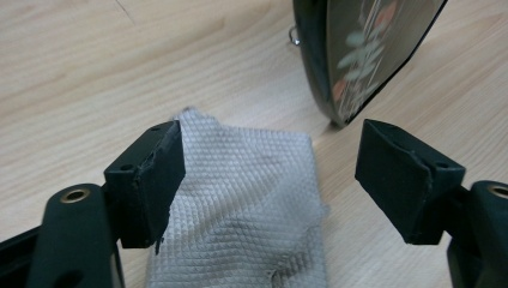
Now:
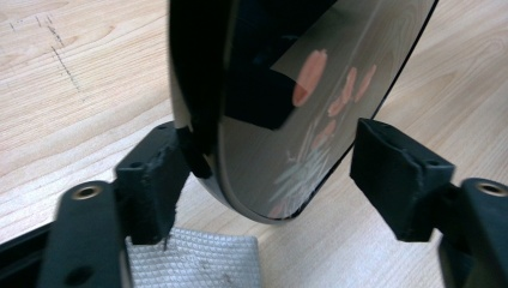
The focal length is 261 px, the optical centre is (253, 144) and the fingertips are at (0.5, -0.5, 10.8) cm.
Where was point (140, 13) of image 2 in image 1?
out of view
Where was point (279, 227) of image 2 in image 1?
[335, 133]
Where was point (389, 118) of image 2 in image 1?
[432, 52]
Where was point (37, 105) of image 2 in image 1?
[99, 34]
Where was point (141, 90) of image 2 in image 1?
[192, 24]
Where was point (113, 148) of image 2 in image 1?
[169, 68]
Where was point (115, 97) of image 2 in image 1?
[168, 29]
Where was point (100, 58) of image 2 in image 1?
out of view
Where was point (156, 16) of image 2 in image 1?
out of view
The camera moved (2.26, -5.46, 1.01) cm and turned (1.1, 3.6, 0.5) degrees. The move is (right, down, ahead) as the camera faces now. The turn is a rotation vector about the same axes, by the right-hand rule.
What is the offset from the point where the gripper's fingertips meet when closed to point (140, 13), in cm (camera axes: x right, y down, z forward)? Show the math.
Same point in image 1: out of view, so can't triangulate
Depth by eye: about 26.3 cm
Right of the camera: about -11.5 cm
Down from the camera: about -13.3 cm
From the fingertips = (right, down, depth) - fingertips = (-11.5, -13.3, 26.3) - (0.5, -0.5, 10.8) = (-12.0, -12.8, 15.5) cm
Is that point where the fingertips would close? no
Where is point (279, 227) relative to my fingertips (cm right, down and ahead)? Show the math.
Same point in image 1: (335, 133)
Lens distortion: small
With the camera's turn undone = (335, 133) rotated by (-1.1, -3.6, -0.5) degrees = (317, 138)
Shift in y = 138 - 227 = -89 px
Pixels from centre = 138 - 144 = -6 px
Depth = (focal length * move down - pixels from centre * move ahead) / shift = (261 * (-5.46) - (-6) * 1.01) / (-89) = (-1425.06 - (-6.06)) / (-89) = -1419 / (-89) = 15.9 cm
Right of the camera = (x - centre x) * depth / focal length = (279 - 253) * 15.9 / 261 = 1.6 cm
Down from the camera = (y - centre y) * depth / focal length = (227 - 144) * 15.9 / 261 = 5.1 cm
From the fingertips = (right, down, depth) - fingertips = (1.6, 5.1, 15.9) - (0.5, -0.5, 10.8) = (1.1, 5.6, 5.1) cm
Is that point where the fingertips would close? no
